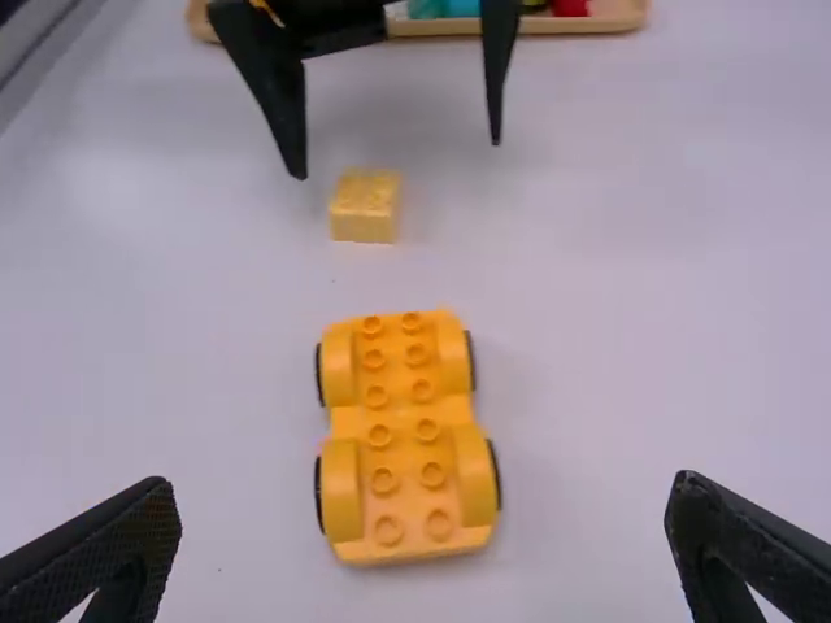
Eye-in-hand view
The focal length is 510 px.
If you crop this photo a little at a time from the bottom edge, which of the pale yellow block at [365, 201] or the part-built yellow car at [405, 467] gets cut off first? the part-built yellow car
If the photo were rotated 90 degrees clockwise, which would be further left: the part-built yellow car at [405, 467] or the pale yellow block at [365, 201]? the part-built yellow car
